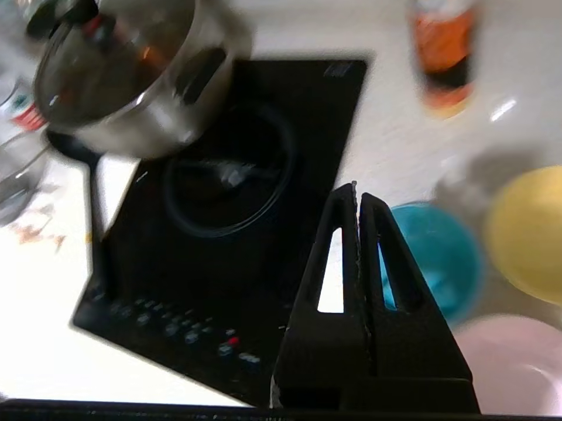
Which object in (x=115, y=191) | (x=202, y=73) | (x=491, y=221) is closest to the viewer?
(x=491, y=221)

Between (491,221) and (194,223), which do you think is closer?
(491,221)

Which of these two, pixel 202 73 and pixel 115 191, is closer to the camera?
pixel 202 73

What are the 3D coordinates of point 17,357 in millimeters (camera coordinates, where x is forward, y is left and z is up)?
(508, 334, -188)

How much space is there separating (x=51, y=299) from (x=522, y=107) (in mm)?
617

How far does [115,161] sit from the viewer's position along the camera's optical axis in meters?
0.555

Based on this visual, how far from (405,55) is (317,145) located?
15.3 centimetres

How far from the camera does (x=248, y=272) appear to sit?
16.92 inches

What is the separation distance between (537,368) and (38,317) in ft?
1.875

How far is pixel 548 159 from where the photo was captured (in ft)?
1.170

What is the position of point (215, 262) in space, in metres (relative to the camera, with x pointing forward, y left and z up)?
(0.447, 0.074, -0.061)

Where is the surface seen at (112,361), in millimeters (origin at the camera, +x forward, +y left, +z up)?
(455, 194, -176)

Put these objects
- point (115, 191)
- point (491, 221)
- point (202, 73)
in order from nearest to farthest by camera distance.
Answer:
point (491, 221) → point (202, 73) → point (115, 191)

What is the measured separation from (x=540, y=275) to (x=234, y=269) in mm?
309

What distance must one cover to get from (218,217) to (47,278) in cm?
26.2

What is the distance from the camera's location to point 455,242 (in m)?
0.307

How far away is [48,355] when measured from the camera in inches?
19.36

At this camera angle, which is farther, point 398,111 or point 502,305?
point 398,111

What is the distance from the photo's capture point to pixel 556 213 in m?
0.331

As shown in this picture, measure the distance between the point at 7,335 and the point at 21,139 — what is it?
296 millimetres

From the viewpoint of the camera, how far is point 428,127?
40.5cm

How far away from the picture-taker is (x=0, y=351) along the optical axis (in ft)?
1.717

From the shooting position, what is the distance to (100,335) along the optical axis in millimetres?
465
